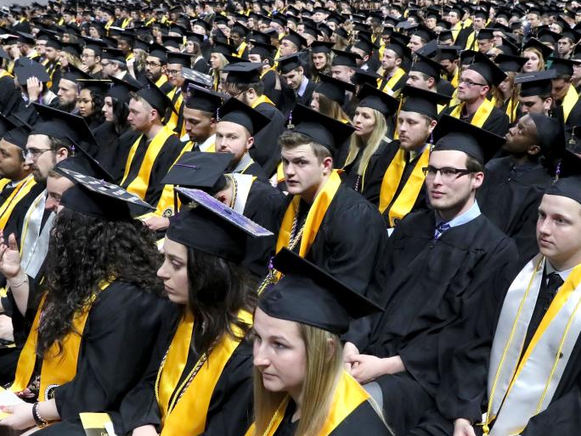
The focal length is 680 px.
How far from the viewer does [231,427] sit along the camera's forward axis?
8.29ft

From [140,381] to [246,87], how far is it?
4902 millimetres

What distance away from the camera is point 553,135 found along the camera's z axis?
4.57 metres

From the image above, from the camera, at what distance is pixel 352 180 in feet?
19.1

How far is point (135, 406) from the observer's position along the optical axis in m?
2.80

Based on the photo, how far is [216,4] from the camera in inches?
932

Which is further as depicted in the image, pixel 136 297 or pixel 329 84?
pixel 329 84

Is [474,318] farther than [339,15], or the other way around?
[339,15]

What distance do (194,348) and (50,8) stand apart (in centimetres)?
2039

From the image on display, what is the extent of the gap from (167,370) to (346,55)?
24.0 ft

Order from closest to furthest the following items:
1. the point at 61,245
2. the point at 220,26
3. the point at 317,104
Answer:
the point at 61,245, the point at 317,104, the point at 220,26

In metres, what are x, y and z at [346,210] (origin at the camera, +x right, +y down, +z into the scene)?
(0.33, -0.04, 3.96)

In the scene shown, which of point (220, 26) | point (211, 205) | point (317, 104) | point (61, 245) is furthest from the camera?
point (220, 26)

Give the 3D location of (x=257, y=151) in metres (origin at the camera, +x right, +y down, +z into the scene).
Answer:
(-0.34, -0.70, 7.25)

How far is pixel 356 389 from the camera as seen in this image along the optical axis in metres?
2.03

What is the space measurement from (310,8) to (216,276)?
20.6m

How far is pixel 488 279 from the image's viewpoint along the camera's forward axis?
3.21 meters

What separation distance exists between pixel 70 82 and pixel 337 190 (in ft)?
15.6

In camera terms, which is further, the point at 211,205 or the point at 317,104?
the point at 317,104

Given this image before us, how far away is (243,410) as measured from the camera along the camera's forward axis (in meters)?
2.51

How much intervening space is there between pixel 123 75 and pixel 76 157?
18.8ft

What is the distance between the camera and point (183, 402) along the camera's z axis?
8.47 feet

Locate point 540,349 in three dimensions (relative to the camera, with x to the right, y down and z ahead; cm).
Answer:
(104, 55, 277)
